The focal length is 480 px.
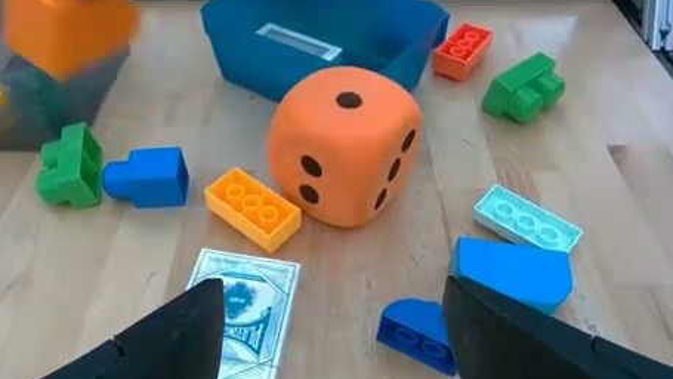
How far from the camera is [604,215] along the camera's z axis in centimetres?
35.9

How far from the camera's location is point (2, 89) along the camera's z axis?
0.331m

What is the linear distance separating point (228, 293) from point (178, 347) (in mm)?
215

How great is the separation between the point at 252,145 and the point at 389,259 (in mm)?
153

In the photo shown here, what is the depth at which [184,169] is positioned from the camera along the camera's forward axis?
0.350 meters

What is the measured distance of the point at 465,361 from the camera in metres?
0.097

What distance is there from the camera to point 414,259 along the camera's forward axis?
326 mm

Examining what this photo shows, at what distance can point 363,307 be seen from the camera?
0.985 ft

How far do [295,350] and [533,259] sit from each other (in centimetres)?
14.9

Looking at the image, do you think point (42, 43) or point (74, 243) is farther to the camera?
point (74, 243)

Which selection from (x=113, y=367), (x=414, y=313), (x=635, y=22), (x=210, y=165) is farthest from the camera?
(x=635, y=22)

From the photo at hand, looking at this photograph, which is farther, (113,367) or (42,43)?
(42,43)

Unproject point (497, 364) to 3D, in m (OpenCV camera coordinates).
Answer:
(0.028, 0.031, 0.085)

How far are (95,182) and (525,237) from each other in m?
0.308

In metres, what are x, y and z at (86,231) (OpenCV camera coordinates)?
(-0.182, 0.030, 0.329)

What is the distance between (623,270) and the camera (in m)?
0.328

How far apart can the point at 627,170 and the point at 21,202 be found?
469mm

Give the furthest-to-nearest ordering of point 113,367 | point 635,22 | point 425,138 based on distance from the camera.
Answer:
point 635,22 → point 425,138 → point 113,367

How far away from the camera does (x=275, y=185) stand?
14.48 inches

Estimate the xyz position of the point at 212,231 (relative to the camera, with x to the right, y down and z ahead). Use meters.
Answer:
(-0.089, 0.030, 0.335)

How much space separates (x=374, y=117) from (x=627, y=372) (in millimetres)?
244

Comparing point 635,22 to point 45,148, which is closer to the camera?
point 45,148

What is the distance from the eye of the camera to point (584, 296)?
31.2 centimetres
